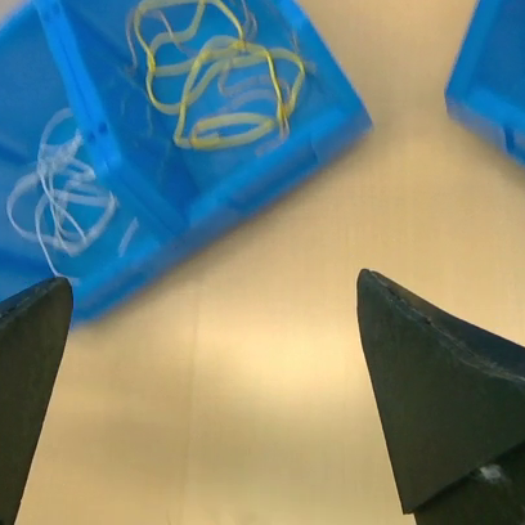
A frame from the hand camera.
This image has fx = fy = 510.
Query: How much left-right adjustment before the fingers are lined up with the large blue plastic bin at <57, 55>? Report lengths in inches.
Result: 4.8 in to the left
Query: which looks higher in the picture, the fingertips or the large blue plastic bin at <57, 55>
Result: the large blue plastic bin at <57, 55>
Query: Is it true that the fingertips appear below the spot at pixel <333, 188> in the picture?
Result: yes
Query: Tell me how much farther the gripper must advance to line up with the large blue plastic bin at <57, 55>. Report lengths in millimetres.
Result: 255 mm
